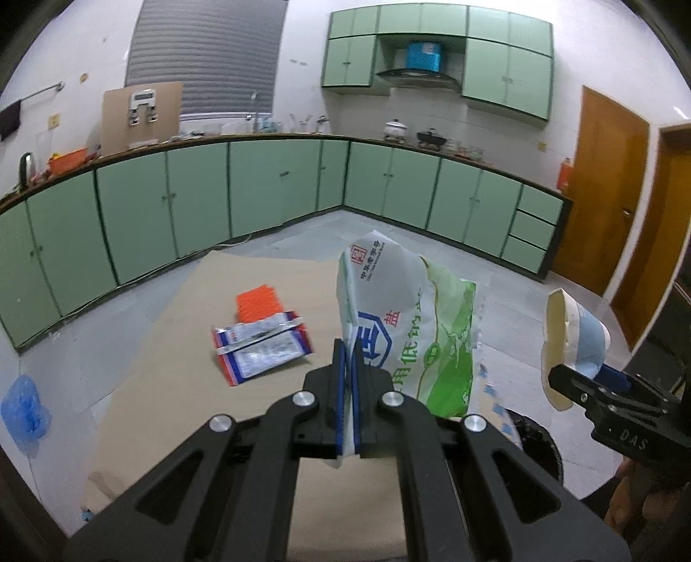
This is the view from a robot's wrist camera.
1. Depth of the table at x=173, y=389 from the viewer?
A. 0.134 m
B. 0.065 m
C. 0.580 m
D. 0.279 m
D.
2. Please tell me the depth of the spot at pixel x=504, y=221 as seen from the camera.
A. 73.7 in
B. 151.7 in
A.
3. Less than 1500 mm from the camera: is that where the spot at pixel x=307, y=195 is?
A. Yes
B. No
B.
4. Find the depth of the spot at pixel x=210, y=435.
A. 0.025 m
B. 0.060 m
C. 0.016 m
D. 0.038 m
B.
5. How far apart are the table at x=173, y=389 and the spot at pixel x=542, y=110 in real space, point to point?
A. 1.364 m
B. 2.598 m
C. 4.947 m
B.
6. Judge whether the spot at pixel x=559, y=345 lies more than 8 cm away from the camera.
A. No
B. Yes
B.
